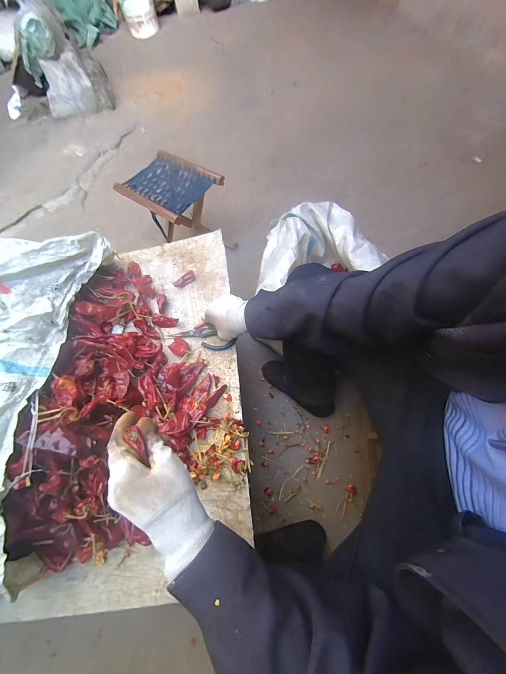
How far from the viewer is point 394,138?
3.874 ft

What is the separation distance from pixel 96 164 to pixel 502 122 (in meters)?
2.079

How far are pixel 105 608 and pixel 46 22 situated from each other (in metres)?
2.516

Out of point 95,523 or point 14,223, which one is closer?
point 95,523

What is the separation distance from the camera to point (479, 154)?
117.8 centimetres

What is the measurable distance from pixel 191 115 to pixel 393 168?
1330 mm

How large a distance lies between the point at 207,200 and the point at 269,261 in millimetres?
628

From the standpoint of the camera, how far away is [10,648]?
2.047 feet

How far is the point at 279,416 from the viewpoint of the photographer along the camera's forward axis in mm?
812

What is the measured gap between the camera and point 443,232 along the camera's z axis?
1.126 metres

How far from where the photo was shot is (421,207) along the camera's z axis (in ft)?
3.755

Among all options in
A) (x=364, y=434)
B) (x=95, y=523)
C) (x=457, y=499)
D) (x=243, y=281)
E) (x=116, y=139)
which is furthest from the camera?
(x=116, y=139)

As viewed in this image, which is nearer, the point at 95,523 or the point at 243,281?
the point at 95,523

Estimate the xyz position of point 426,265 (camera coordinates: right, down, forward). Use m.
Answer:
(0.190, -0.078, 0.281)

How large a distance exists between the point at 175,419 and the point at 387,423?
37.0cm

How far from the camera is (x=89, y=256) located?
59.9 centimetres

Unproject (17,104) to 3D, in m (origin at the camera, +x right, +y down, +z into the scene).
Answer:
(-1.643, -1.625, 1.793)

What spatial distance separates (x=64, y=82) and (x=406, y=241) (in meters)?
2.207

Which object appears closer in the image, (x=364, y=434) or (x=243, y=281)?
(x=364, y=434)

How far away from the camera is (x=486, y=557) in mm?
196

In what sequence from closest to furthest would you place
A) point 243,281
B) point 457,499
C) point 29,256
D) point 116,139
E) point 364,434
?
point 457,499
point 29,256
point 364,434
point 243,281
point 116,139

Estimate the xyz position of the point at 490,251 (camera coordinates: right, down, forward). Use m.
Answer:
(0.203, -0.074, 0.221)

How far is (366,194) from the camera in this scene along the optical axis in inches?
48.63
